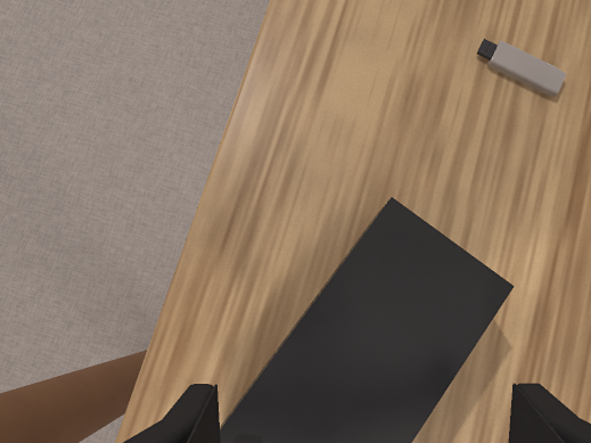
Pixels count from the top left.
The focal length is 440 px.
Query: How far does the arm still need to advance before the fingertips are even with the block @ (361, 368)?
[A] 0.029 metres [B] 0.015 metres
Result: [A] 0.029 metres
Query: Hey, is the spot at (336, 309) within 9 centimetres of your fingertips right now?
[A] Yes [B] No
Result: [A] Yes
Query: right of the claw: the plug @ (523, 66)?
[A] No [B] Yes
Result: [B] Yes
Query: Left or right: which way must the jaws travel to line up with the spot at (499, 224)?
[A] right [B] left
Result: [A] right
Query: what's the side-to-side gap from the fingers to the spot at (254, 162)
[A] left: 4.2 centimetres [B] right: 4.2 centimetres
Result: [A] left: 4.2 centimetres
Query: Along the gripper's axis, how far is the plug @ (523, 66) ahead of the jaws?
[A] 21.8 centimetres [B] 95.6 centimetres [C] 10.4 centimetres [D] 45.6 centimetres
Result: [C] 10.4 centimetres
